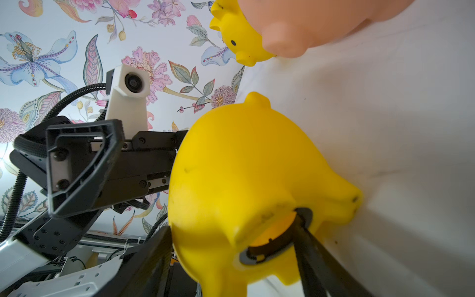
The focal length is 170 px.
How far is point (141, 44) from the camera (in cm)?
49.1
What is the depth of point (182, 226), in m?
0.080
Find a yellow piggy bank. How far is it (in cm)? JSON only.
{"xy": [253, 173], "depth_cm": 7.1}
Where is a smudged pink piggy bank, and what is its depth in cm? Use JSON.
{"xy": [296, 25], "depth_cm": 9.5}
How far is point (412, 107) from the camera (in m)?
0.075
